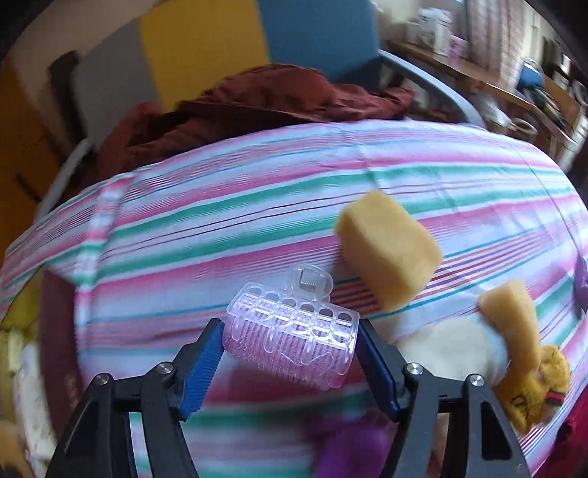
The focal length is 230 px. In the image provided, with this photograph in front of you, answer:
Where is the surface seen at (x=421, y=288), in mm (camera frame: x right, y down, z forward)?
(67, 24, 107)

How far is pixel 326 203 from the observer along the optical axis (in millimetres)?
204

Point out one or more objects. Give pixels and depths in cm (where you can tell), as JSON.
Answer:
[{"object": "white roll", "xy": [452, 351]}, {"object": "purple wrapper", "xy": [354, 449], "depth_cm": 9.5}, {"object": "yellow plush toy", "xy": [539, 389]}, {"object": "yellow sponge", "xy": [388, 252], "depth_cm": 11.5}, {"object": "pink hair roller", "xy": [294, 336], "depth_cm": 10.2}, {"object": "maroon jacket", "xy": [249, 101], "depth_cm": 33.6}]

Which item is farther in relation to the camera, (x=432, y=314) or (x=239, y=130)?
(x=239, y=130)

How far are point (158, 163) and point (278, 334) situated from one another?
30.7 centimetres

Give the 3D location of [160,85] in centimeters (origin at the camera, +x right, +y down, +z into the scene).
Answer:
(-44.0, -53.5, 56.2)

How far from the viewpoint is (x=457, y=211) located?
189 millimetres

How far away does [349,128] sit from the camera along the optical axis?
0.888 feet

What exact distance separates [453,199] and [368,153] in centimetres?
10.6

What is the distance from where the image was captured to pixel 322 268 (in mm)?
171

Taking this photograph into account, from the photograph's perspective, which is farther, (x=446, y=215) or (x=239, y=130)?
(x=239, y=130)

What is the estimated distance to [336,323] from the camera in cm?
10.9

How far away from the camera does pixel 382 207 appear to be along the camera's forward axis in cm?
12.9

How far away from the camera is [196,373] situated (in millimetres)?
70

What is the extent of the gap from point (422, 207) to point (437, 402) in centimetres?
18.3

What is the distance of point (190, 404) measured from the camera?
0.059m

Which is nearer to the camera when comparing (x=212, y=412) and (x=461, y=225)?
(x=212, y=412)

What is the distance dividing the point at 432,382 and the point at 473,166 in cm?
28.8
